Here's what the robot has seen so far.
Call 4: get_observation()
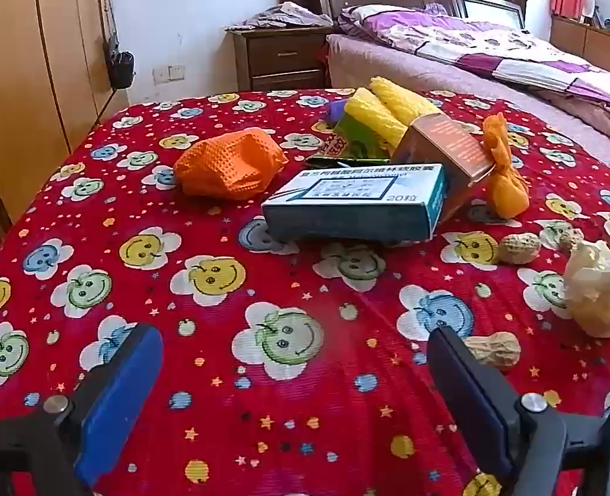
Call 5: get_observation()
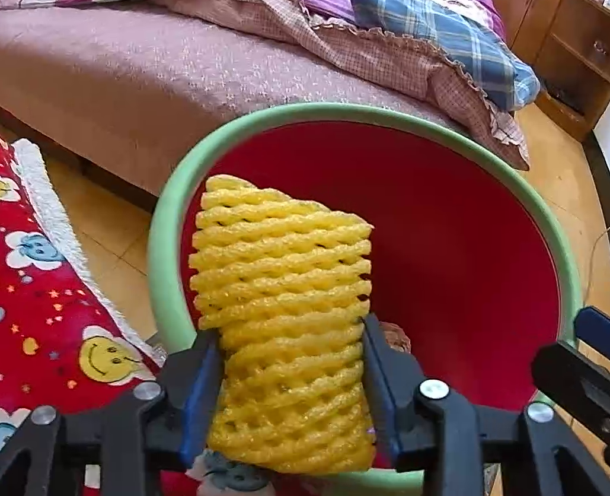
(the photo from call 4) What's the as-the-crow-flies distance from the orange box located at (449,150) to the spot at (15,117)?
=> about 67.1cm
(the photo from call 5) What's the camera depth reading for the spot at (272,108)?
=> about 22.1cm
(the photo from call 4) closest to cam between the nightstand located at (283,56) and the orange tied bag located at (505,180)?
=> the orange tied bag
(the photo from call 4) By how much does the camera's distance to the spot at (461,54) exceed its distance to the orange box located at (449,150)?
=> about 95.5cm
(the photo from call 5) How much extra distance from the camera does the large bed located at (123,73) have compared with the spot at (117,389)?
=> about 39.8cm
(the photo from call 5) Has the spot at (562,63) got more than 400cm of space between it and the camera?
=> no
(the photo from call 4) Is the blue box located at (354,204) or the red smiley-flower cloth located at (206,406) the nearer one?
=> the red smiley-flower cloth
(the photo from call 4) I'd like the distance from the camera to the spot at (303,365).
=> about 14.1cm
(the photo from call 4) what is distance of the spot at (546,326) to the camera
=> about 14.8cm
